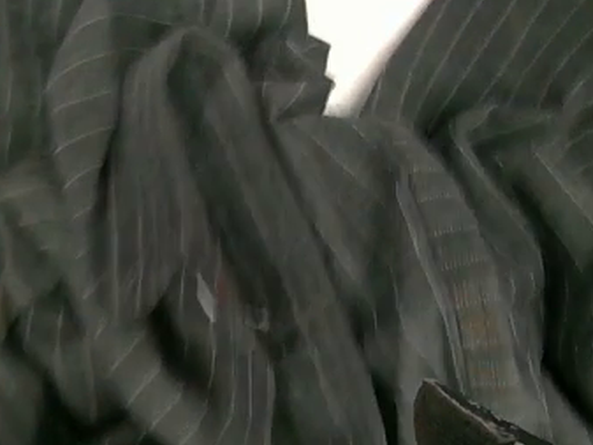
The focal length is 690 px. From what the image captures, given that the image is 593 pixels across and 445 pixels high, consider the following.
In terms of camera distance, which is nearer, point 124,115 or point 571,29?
point 124,115

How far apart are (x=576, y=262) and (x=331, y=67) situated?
12.5 cm

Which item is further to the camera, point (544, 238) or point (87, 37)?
point (544, 238)

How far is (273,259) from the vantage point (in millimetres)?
233

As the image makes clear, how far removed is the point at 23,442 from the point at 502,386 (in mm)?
168

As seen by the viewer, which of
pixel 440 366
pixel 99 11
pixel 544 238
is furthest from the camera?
pixel 544 238

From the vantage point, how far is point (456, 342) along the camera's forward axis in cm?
22.1

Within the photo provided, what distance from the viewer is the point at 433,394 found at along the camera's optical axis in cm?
14.3

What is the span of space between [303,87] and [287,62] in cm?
1.8

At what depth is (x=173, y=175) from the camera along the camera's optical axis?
0.232m

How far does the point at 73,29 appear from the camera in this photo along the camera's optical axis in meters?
0.252

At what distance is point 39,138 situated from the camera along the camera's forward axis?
0.250 metres

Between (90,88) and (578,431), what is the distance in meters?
0.214

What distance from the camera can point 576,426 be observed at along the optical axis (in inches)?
10.12

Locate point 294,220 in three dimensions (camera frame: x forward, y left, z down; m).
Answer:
(0.237, 0.001, 0.000)

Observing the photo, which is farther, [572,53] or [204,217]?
[572,53]

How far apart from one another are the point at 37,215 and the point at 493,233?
0.578ft

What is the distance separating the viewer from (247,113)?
245 mm

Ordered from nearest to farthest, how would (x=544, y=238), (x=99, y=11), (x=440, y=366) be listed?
(x=440, y=366), (x=99, y=11), (x=544, y=238)

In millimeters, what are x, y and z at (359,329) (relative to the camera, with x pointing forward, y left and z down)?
(230, -21, 36)

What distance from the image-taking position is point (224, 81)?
248 millimetres

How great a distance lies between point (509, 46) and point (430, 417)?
0.652 feet

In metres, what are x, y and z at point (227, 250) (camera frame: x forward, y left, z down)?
(0.235, 0.024, 0.010)
